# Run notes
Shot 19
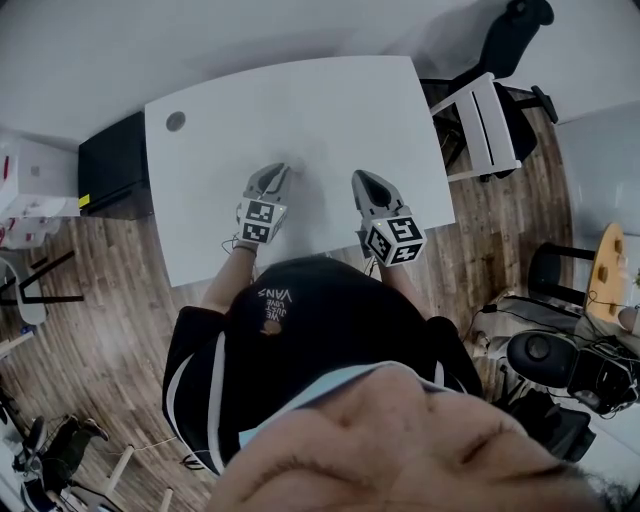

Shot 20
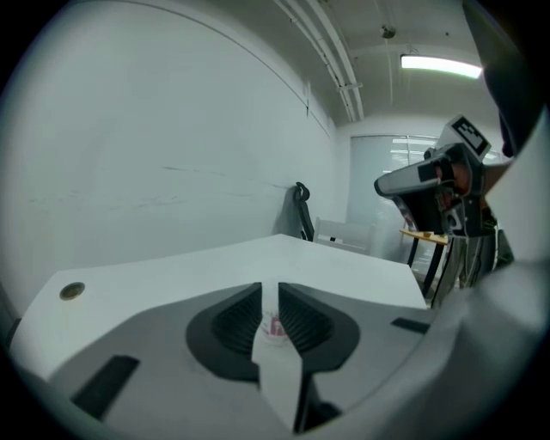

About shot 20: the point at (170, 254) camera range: 19.9 inches
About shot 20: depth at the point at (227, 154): 26.1 inches
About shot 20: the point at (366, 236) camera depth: 24.6 inches
